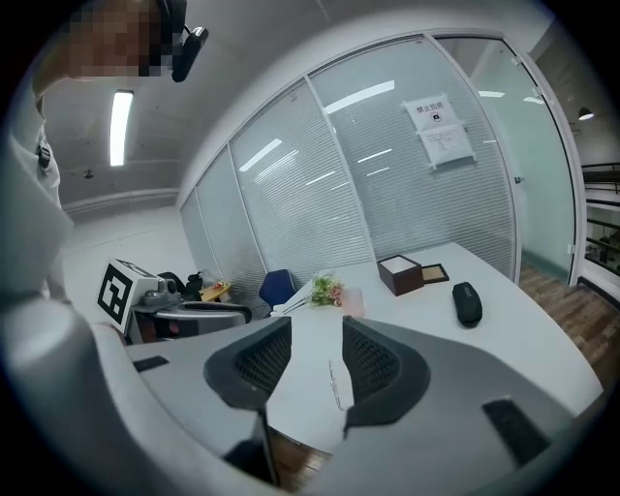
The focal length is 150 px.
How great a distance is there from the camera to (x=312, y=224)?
117.8 cm

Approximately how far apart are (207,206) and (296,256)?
1.696 metres

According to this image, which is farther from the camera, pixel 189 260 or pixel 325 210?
pixel 189 260

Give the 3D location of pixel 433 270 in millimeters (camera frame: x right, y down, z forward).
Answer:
(537, 108, 545)

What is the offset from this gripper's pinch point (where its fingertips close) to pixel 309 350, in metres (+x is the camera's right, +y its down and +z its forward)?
(-0.005, 0.266, 0.290)

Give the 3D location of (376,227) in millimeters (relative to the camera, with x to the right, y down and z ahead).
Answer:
(437, -135, 970)

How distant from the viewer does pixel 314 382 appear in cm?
28.1

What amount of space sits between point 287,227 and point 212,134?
1855mm

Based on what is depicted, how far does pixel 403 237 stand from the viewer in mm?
900

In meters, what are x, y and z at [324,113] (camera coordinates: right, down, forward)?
(0.081, -1.024, 0.901)

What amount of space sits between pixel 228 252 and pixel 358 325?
217.0cm

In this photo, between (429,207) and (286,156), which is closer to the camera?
(429,207)

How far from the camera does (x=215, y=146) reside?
154.0cm

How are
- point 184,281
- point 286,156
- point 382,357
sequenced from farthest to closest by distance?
point 184,281, point 286,156, point 382,357

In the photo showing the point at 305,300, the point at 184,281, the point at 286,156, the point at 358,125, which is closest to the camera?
the point at 305,300

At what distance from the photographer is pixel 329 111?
0.891 m

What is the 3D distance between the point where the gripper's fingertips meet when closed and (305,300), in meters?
0.596

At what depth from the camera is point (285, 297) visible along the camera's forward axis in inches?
50.63

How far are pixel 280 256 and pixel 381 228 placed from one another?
94.5 centimetres

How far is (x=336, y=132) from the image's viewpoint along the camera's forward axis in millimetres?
920

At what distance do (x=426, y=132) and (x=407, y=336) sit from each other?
1185 millimetres

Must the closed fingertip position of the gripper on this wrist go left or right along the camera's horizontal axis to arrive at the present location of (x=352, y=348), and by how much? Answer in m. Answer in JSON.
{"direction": "right", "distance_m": 0.034}

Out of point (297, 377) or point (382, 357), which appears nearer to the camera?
point (382, 357)

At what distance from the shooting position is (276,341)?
7.8 cm

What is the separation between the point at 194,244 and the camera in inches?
96.76

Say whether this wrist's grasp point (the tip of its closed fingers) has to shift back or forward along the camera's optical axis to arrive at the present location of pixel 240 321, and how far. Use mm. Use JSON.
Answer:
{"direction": "forward", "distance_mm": 43}

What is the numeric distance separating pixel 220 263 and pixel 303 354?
221.5 centimetres
